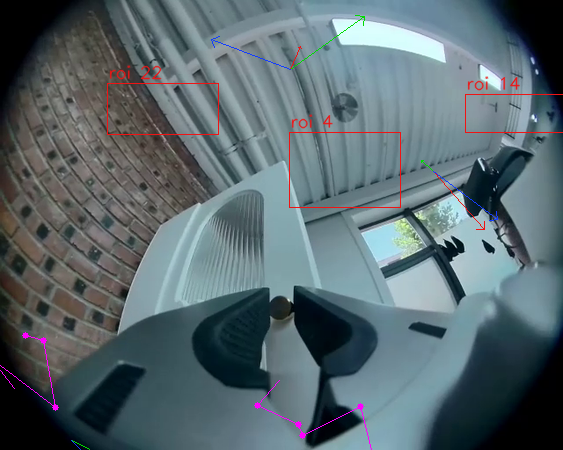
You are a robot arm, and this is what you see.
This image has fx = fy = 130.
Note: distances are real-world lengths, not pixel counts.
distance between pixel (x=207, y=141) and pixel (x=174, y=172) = 36 cm
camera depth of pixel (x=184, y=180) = 75 cm
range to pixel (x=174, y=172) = 67 cm
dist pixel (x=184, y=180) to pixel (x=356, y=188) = 194 cm
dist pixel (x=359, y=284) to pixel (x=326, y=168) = 131 cm
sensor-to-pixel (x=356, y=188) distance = 170 cm
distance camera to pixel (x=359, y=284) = 107 cm
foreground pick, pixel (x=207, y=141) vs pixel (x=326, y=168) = pixel (x=207, y=141)
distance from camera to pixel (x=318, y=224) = 170 cm
